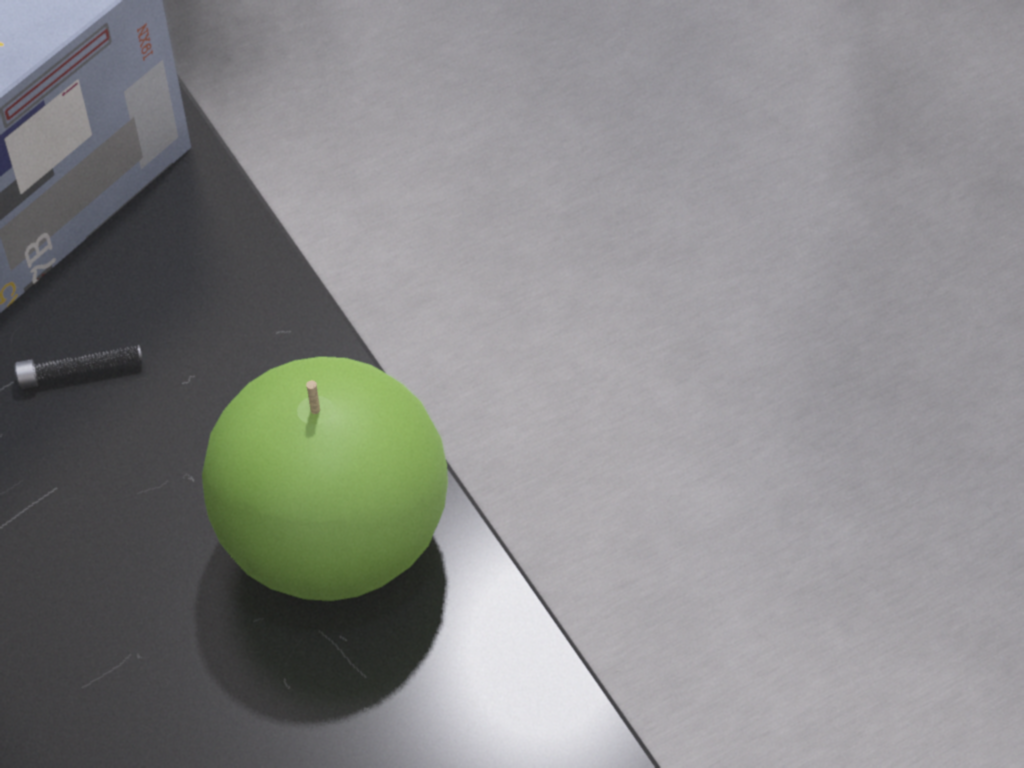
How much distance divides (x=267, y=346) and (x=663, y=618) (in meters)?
0.962

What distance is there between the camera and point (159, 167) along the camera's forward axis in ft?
2.157

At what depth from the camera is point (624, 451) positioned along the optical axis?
1638mm

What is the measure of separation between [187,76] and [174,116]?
4.192ft

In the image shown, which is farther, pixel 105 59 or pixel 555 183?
pixel 555 183

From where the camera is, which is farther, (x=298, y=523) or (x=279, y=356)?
(x=279, y=356)

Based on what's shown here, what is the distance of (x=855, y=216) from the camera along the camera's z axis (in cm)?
178.2

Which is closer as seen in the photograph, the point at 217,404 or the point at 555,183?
the point at 217,404

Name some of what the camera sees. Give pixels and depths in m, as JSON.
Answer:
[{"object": "bolt", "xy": [73, 365], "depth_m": 0.608}]

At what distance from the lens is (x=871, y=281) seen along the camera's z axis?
1.738 m

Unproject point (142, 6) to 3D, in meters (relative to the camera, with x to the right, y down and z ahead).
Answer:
(-0.105, -0.108, 0.613)

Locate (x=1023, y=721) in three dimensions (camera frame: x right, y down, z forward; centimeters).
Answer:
(35.4, 23.3, 148.8)

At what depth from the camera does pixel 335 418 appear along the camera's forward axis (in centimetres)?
52.9

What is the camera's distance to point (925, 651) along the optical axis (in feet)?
4.999

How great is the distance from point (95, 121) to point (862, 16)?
1.404 meters

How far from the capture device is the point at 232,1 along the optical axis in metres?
1.961

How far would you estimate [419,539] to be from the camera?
541mm

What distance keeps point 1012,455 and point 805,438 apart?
0.156m
